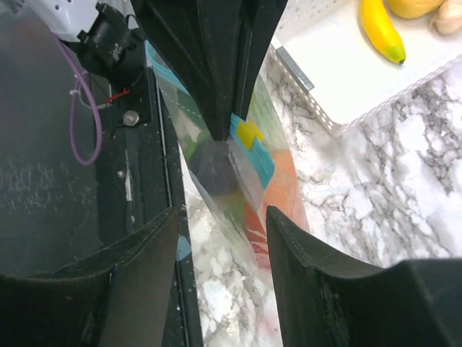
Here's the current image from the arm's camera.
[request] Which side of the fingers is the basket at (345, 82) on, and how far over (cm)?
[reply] Right 18.8 cm
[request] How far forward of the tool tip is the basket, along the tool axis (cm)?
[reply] 32.1 cm
